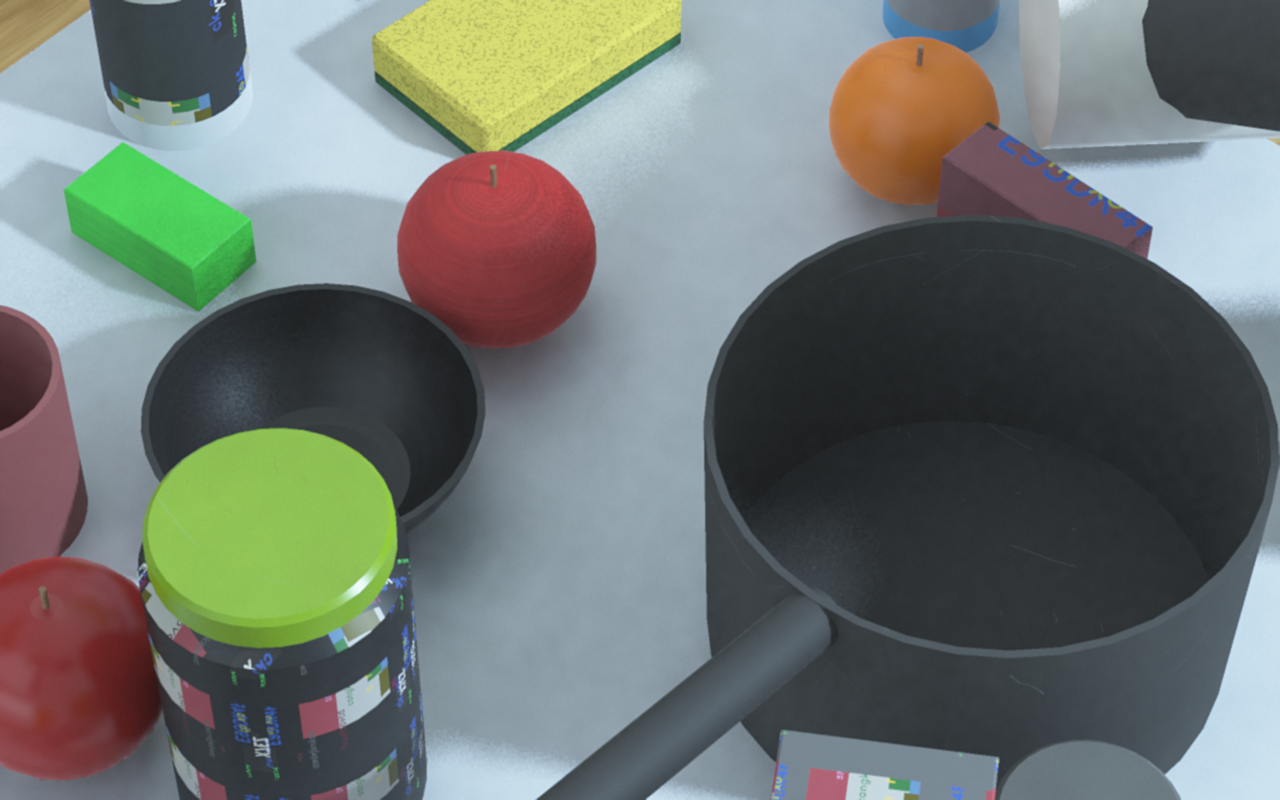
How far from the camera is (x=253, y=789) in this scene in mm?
1129

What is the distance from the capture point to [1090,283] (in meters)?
1.235

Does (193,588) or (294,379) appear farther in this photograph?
(294,379)

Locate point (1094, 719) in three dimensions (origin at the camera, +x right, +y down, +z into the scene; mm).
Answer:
(155, 109, 1139)

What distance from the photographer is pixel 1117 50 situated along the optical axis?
130.8 centimetres

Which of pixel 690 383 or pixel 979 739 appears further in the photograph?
pixel 690 383

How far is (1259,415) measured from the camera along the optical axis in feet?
3.861

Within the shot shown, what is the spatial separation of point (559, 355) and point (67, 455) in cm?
20.6

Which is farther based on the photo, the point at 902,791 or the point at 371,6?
the point at 371,6

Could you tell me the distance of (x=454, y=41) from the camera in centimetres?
141.4

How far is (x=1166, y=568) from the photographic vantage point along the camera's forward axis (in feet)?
4.143

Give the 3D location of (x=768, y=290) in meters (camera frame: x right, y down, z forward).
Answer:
(0.046, -0.039, 1.204)

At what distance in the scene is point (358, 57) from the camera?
4.745 ft

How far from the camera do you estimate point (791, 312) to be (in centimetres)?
122.4

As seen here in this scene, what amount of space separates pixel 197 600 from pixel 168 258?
0.300 metres

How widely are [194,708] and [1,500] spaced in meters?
0.164

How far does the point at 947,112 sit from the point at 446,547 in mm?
271
